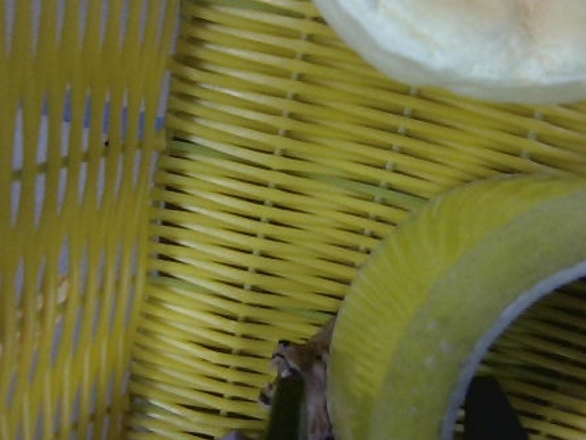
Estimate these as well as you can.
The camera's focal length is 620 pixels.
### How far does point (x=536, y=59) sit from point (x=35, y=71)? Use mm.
I'd say 109 millimeters.

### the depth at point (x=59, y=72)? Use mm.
It's roughly 146 millimeters from the lens.

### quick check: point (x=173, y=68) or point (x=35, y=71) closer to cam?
It looks like point (x=35, y=71) is nearer.

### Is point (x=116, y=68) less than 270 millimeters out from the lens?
yep

